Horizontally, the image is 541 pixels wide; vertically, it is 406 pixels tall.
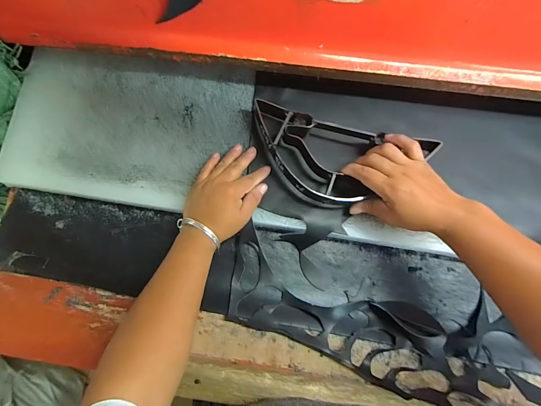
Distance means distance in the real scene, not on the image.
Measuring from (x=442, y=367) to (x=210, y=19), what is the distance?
56.7 cm

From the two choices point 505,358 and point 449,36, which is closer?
point 449,36

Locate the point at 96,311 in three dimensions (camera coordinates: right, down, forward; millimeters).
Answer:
(-252, 157, 417)

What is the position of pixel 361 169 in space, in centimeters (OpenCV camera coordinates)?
(11.5, -4.4, 42.0)

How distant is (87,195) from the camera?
43.5 cm

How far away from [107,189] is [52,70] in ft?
0.751

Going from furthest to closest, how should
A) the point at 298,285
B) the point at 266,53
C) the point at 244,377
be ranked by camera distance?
the point at 298,285
the point at 266,53
the point at 244,377

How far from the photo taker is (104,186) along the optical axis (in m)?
0.438

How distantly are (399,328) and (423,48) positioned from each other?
0.379 m

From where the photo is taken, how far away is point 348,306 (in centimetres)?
47.4

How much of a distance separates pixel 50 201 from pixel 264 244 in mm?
352

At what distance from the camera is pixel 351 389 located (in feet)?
1.366

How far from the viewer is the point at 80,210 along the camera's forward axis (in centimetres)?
46.1

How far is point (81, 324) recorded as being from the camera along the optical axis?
41.3 centimetres

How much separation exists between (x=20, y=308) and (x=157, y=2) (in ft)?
1.499

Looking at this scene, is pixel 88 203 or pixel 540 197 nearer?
pixel 88 203

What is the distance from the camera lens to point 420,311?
1.561ft

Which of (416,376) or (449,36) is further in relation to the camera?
(416,376)

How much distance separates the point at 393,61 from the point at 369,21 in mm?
68

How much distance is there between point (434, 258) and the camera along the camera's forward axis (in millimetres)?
512

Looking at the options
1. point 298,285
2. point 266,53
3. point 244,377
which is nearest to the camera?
point 244,377

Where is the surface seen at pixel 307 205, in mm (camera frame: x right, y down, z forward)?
(52, 3, 473)

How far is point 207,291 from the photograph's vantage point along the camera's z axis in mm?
448
